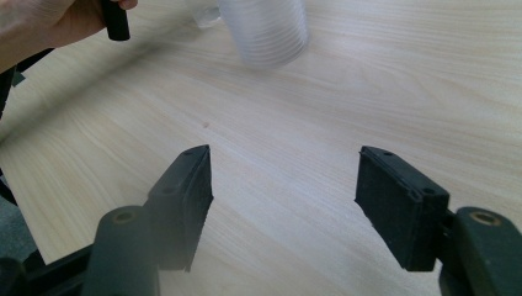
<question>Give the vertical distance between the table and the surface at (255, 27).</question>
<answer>4.0 cm</answer>
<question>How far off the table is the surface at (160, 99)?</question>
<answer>0.0 cm</answer>
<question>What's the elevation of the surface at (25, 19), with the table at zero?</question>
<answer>9.0 cm</answer>
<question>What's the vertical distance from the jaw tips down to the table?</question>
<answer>5.6 cm</answer>
